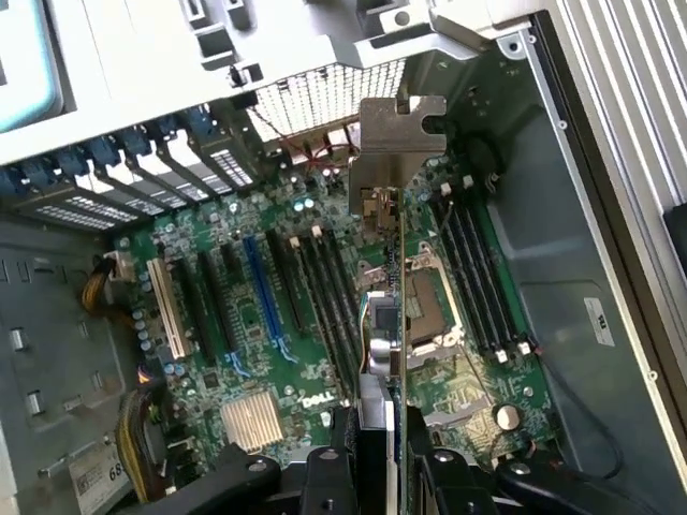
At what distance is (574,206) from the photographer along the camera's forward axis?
0.231 m

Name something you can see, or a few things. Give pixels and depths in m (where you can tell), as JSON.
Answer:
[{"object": "green motherboard", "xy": [214, 355], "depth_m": 0.360}, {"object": "gpu", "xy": [388, 310]}, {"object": "CPU socket", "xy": [435, 310], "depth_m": 0.364}]

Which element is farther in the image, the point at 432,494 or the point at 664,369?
the point at 664,369

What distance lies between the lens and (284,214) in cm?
37.4

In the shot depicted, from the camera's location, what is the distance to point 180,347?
1.148 feet

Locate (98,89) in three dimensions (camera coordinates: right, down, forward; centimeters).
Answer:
(-23.2, -16.5, 39.7)

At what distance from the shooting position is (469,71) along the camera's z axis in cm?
26.1

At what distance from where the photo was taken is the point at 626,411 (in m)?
0.248

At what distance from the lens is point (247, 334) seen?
0.365 meters

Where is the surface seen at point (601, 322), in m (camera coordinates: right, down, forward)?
(0.156, 0.036, 0.252)

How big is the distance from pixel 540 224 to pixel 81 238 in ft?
1.150

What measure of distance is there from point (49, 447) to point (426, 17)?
33.2 centimetres

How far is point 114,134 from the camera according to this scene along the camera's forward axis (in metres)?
0.255

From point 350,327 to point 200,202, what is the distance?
0.173 m

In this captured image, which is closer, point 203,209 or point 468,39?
point 468,39

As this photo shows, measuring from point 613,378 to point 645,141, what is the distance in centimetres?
26.9

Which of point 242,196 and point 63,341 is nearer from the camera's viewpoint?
point 63,341

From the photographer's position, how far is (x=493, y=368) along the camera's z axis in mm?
363
